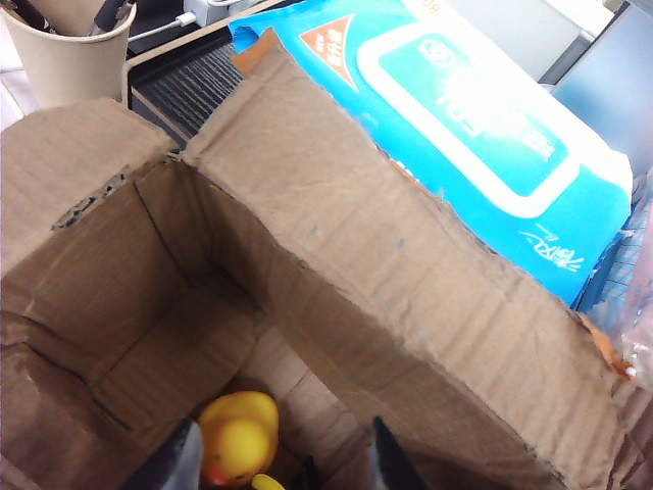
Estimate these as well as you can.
[INFO] jaw tips to the torn brown cardboard box at column 282, row 214 forward along the tool axis: 88 millimetres
[INFO] lateral correction for the torn brown cardboard box at column 282, row 214: Left by 11 millimetres
